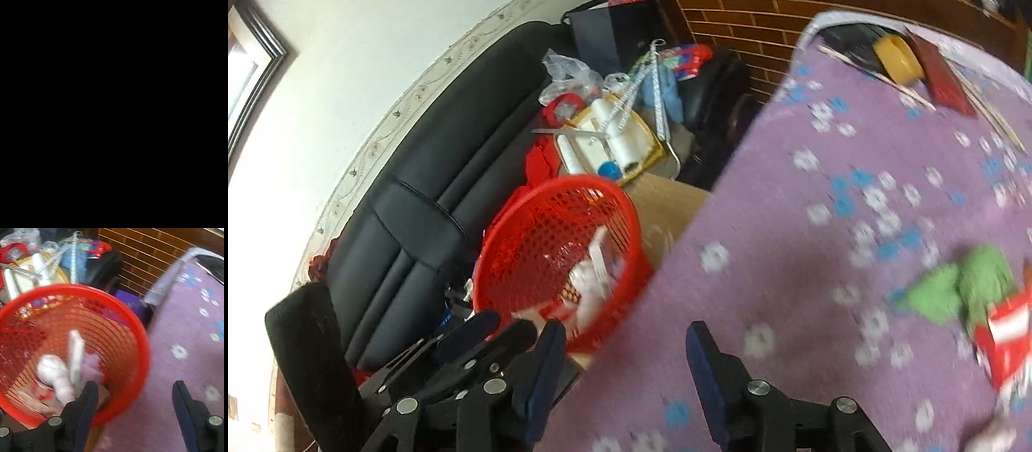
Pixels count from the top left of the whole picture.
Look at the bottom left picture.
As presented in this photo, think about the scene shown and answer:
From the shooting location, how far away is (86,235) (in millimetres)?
1088

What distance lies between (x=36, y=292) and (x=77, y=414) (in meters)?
0.22

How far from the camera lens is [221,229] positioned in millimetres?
682

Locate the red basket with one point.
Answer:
(65, 353)

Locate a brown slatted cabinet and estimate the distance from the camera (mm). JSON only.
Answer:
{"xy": [152, 247], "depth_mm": 893}

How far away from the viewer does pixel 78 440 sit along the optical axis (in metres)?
0.07

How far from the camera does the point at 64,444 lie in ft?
0.23

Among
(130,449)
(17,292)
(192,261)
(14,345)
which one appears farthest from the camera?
(17,292)

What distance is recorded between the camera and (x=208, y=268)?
1.570 ft

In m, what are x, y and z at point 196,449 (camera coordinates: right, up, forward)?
(0.034, -0.047, 0.063)

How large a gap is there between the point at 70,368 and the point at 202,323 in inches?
10.04

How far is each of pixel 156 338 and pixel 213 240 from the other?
2.454 ft

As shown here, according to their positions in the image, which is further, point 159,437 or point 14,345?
point 14,345

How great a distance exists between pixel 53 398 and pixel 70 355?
0.08m

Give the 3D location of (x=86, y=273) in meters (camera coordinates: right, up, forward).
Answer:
(-0.126, 0.319, 0.847)

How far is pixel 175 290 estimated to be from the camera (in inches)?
15.10

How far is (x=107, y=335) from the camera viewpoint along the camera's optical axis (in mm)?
292

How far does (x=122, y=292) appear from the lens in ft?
3.79

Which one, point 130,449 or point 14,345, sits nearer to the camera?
point 130,449
